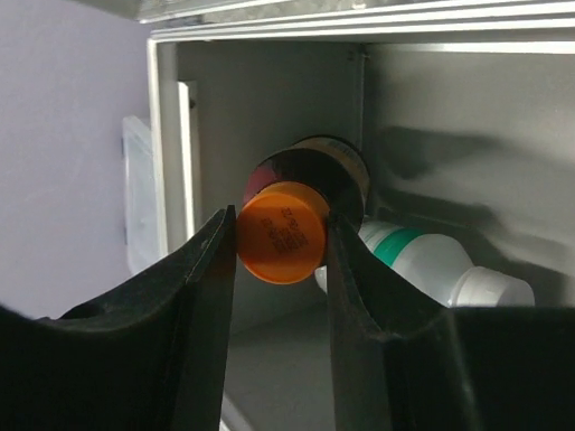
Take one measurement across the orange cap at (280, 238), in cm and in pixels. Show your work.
True size ~ 3.1 cm
Edge pixels: (276, 283), (287, 181)
Size in the image = sqrt((287 - 276)**2 + (283 - 181)**2) = 103 px
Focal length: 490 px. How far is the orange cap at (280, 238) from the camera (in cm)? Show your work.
Depth = focal length * true size / size in the image = 490 * 3.1 / 103 = 14.7 cm
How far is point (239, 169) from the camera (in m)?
0.230
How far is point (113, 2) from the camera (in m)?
0.192
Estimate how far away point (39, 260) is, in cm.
56.4
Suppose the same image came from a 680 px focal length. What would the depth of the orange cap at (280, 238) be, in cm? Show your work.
Depth = focal length * true size / size in the image = 680 * 3.1 / 103 = 20.5 cm
